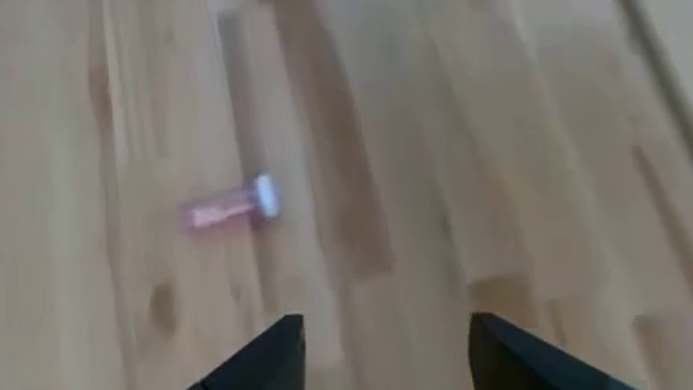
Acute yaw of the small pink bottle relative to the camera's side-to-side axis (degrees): 15°
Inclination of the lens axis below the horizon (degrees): 68°
